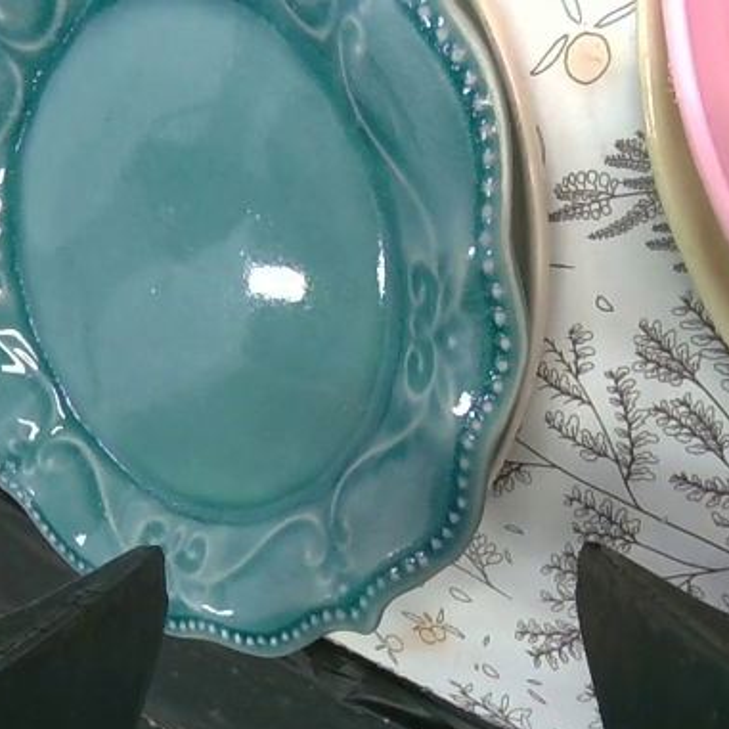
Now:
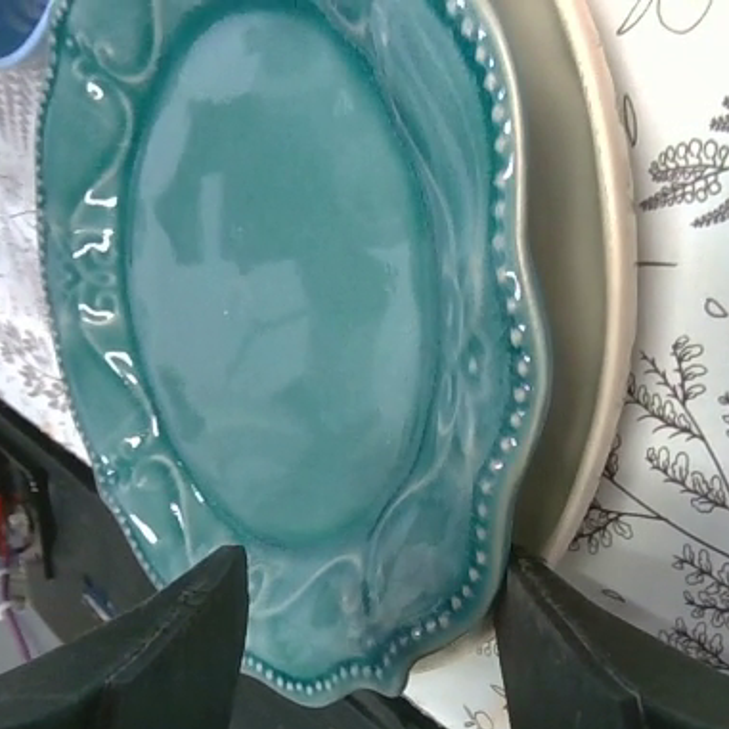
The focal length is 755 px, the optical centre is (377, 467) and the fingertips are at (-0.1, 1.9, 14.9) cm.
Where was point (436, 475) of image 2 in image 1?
[409, 436]
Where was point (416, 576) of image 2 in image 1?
[389, 526]
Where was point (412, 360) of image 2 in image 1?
[370, 335]
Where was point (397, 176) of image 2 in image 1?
[355, 172]
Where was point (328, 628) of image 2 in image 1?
[291, 582]
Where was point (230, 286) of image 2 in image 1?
[156, 264]
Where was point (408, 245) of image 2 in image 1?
[367, 234]
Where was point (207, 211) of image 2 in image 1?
[128, 192]
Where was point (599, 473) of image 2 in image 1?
[515, 432]
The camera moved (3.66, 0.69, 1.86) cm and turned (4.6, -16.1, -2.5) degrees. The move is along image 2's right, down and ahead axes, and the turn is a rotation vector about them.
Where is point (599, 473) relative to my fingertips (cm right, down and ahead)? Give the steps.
In image 1: (515, 432)
Lens distortion: small
Corrected for the turn = (515, 432) rotated by (-4.6, 16.1, 2.5) degrees = (753, 504)
Shift in x = 753 - 599 = 154 px
Pixels from centre = 753 - 377 = 376 px
Depth = (focal length × move right - pixels from centre × move ahead) / shift = (755 × 3.66 - 376 × 1.86) / 154 = (2763.3 - 699.36) / 154 = 2063.94 / 154 = 13.4 cm
Right of the camera = (x - centre x) × depth / focal length = (599 - 377) × 13.4 / 755 = 3.9 cm
Down from the camera = (y - centre y) × depth / focal length = (473 - 467) × 13.4 / 755 = 0.1 cm
From the fingertips = (right, down, depth) - fingertips = (3.9, 0.1, 13.4) - (-0.1, 1.9, 14.9) = (4.0, -1.8, -1.5) cm
Between the fingers? no
